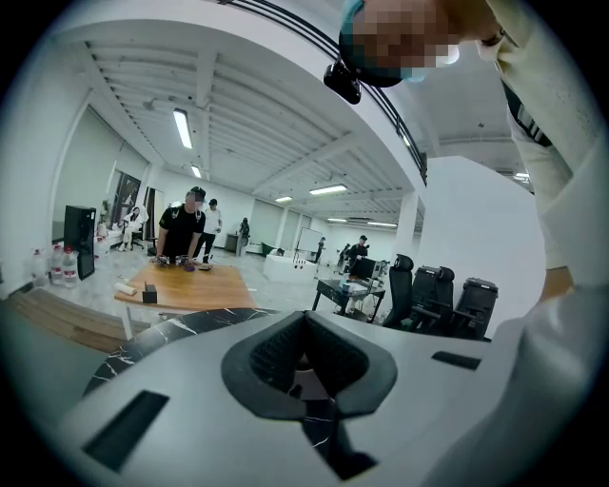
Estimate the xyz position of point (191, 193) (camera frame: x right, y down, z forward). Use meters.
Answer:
(-1.161, -0.500, 1.226)

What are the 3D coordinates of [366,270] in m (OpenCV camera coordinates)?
(1.560, 0.719, 3.359)

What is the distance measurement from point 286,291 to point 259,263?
2.153 meters

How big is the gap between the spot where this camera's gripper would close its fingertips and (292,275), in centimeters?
423.6

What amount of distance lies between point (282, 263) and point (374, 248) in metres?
3.849

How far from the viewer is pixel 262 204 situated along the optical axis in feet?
19.183

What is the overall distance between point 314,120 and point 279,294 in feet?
11.028

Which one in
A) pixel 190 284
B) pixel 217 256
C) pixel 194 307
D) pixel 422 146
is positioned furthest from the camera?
pixel 217 256

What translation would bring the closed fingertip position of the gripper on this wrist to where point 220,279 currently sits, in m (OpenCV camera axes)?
(-0.864, 0.331, 1.217)

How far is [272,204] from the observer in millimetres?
6041

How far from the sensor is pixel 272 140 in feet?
7.465

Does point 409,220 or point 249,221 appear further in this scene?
point 249,221

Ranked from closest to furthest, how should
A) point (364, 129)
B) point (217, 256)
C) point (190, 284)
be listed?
point (190, 284) → point (364, 129) → point (217, 256)

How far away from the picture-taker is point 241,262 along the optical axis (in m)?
4.748

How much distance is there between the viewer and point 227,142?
247.5cm

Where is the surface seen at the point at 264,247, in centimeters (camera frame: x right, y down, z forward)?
(-175.1, 26.7, 617.2)

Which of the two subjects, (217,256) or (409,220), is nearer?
(409,220)

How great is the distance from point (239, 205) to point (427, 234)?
634.4 centimetres

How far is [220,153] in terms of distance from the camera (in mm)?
2992

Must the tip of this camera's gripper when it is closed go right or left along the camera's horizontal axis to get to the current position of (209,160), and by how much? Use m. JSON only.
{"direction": "left", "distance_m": 2.689}

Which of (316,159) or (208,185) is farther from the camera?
(208,185)

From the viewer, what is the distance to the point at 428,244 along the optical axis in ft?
8.946

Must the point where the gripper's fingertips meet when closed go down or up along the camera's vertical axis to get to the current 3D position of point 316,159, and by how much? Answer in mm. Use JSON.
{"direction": "up", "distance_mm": 1551}

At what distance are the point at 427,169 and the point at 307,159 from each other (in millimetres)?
3159

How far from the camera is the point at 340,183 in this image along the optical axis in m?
3.588

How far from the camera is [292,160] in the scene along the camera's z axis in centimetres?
294.3

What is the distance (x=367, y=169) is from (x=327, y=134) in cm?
116.6
